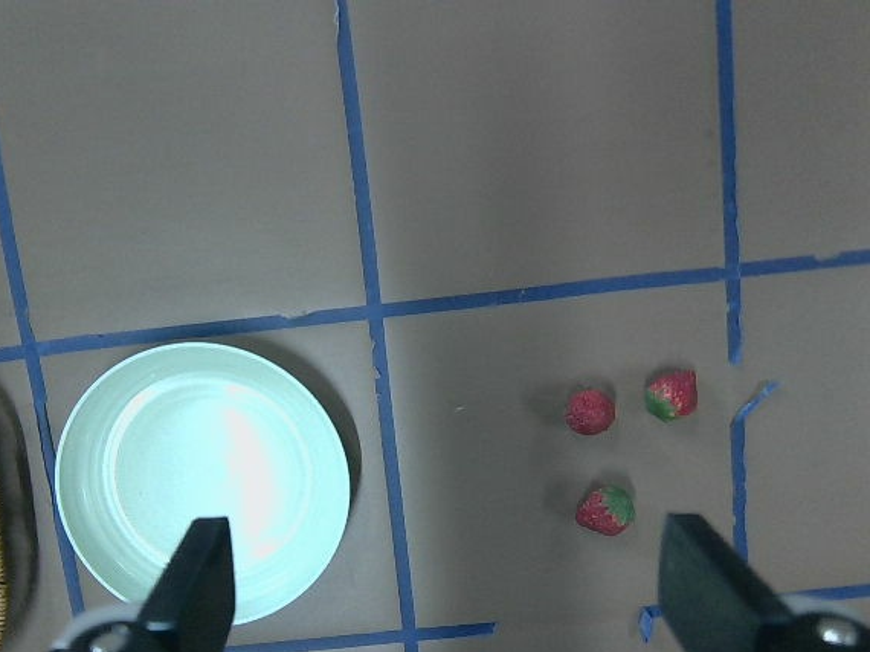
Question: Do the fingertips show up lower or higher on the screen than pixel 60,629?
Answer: higher

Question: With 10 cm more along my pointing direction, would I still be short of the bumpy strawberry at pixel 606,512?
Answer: yes

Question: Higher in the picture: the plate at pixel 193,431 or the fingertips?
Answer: the plate at pixel 193,431

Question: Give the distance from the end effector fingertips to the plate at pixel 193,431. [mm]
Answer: 363

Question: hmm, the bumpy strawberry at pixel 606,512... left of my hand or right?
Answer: right

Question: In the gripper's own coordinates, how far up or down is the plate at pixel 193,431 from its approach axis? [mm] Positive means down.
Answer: 75

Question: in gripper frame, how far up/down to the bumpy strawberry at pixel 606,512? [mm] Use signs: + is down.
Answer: 122

